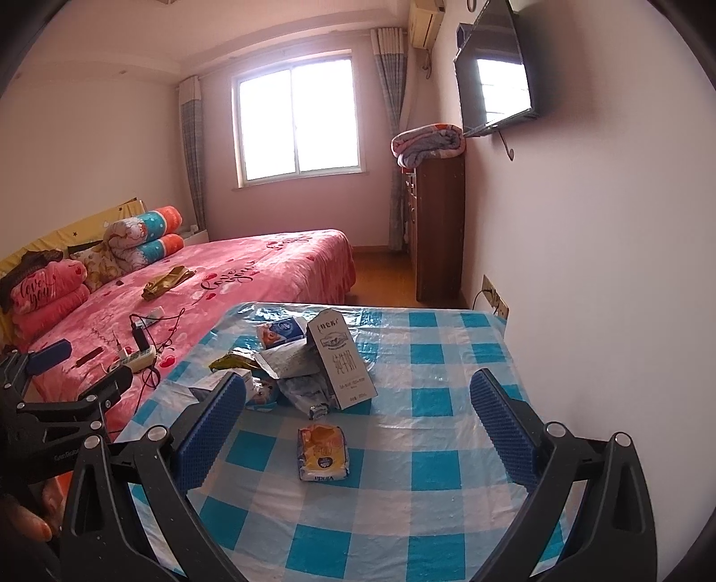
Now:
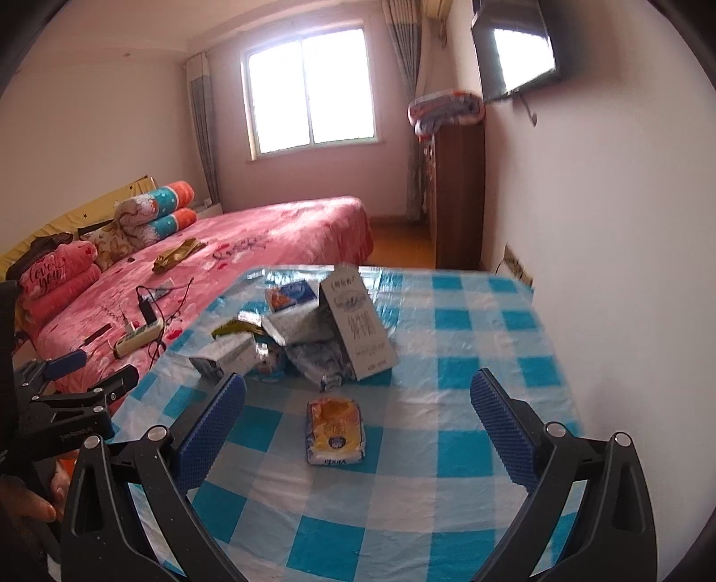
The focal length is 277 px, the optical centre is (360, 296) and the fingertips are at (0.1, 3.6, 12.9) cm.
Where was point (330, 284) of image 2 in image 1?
[317, 326]
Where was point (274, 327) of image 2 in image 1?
[266, 363]
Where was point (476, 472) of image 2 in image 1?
[446, 485]
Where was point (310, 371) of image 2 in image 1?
[299, 402]
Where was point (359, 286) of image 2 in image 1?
[342, 328]
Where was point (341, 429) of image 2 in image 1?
[328, 451]
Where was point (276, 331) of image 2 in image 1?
[269, 366]
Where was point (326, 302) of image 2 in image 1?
[313, 341]
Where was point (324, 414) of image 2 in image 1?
[313, 438]
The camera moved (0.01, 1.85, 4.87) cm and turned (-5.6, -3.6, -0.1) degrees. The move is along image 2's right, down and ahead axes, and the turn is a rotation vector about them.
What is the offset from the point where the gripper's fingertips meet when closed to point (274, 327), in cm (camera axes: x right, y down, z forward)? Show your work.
Match in image 1: (266, 363)
Lens distortion: too large to triangulate
Depth ~ 35.4 cm
Right of the camera ~ -11.5 cm
Down from the camera ~ 4.2 cm
From the fingertips = (right, down, depth) - fingertips = (-11.5, 4.2, 35.4) - (0.1, 3.6, 12.9) = (-11.6, 0.6, 22.5) cm
Would closing now pinch that exact spot? no
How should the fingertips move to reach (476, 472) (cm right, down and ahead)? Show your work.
Match in image 1: (446, 485)
Lens distortion: too large to triangulate
Depth ~ 20.6 cm
Right of the camera ~ 11.0 cm
Down from the camera ~ 16.6 cm
From the fingertips = (right, down, depth) - fingertips = (11.0, 16.6, 20.6) - (0.1, 3.6, 12.9) = (10.9, 13.0, 7.7) cm
Would closing now pinch that exact spot? no
